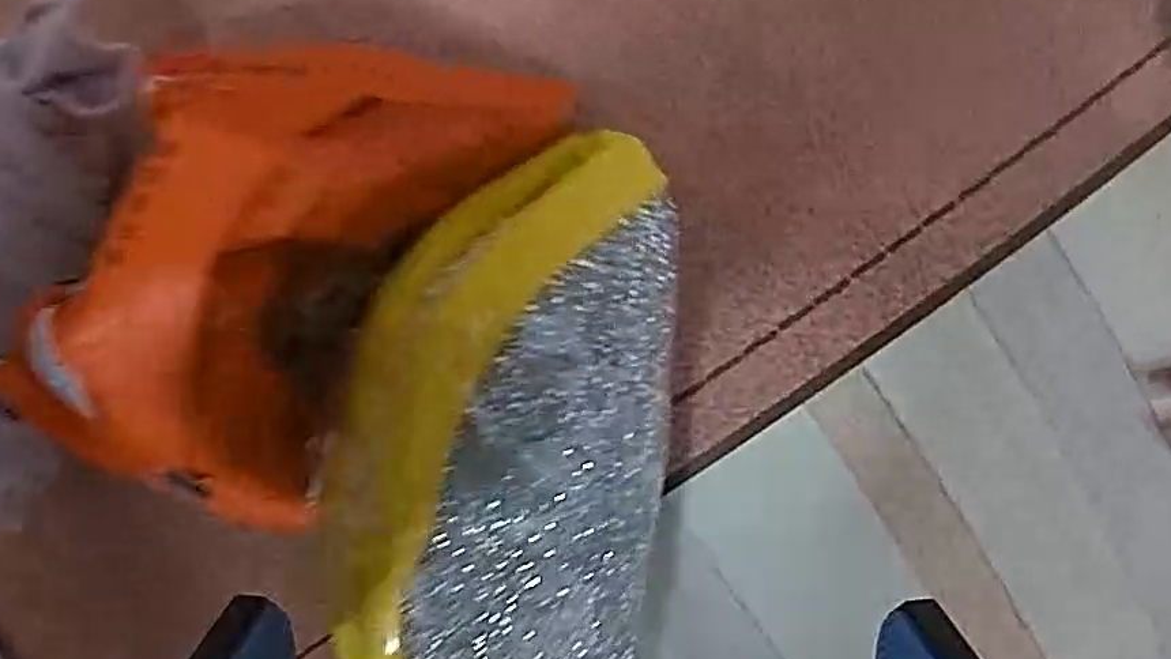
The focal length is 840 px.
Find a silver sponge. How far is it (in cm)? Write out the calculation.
Location: (535, 493)
Edge pixels: (321, 517), (656, 536)
Size in pixels = sqrt((656 - 321)^2 + (536 - 517)^2) = 336 px
True size: about 5.3 cm
Depth = focal length * true size / size in pixels = 840 * 5.3 / 336 = 13.2 cm
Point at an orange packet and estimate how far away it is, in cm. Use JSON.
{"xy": [263, 274], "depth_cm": 11.8}
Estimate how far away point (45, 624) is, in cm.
20.7
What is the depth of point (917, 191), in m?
0.13
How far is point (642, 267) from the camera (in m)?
0.13
